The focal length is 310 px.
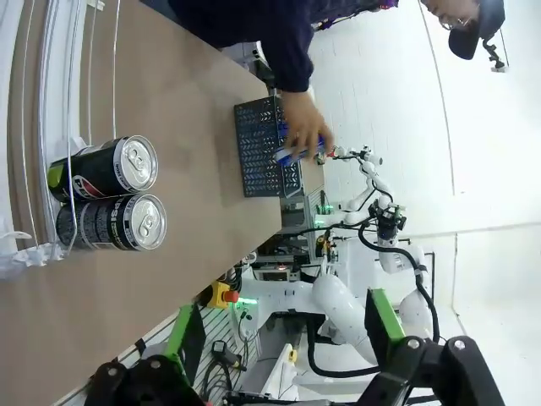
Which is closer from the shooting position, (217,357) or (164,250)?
(164,250)

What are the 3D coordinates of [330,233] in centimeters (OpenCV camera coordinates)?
(62.0, 26.9, 312.7)

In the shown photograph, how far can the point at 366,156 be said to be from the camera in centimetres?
122.3

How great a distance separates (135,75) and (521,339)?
4.46 m

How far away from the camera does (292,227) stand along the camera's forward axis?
283.7 cm

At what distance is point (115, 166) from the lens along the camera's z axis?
0.25 m

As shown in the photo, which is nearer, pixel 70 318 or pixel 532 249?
pixel 70 318

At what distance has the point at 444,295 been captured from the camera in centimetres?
393.6

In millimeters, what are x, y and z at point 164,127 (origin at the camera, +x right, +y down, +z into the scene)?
(-203, -154, 549)

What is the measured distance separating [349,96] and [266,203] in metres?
3.58

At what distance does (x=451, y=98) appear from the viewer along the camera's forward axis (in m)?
3.61

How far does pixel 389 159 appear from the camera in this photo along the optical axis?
158.21 inches

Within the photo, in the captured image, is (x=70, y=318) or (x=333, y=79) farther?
(x=333, y=79)

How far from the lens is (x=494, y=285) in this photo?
364.1cm

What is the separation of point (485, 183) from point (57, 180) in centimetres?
464.4

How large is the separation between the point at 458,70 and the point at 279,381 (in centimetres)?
446.5

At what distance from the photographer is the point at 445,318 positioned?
12.178 feet
